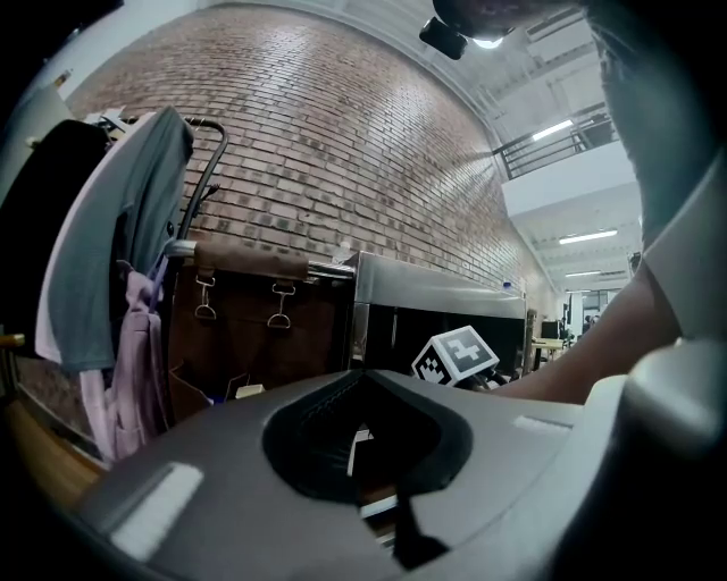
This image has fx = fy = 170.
Is the spot near <443, 306> nearer the camera than the spot at <377, 196>, or is it the reverse?
Answer:
The spot near <443, 306> is closer to the camera.
Could you estimate how far the spot at <294, 372> is from the camera?
Answer:
Close to 23.4 cm.
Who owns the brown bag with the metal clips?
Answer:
I can't tell who owns the brown bag from the photo.
What's the straight distance from the spot at <374, 146> over to the spot near <443, 306>?
Answer:
107.1 cm
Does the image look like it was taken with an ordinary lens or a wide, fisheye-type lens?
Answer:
It looks like a fisheye-type lens, as straight lines appear curved and the corners are dark.
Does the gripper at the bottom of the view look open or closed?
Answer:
Hard to tell from this view
